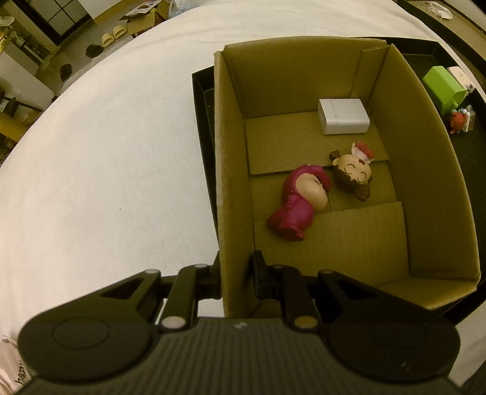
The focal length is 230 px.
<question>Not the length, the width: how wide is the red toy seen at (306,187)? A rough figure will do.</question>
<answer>roughly 3 centimeters</answer>
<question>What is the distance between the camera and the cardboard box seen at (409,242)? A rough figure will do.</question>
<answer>roughly 16 centimeters</answer>
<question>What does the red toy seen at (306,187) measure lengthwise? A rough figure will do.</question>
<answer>roughly 6 centimeters</answer>
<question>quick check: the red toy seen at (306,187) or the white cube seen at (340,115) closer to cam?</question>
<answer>the red toy</answer>
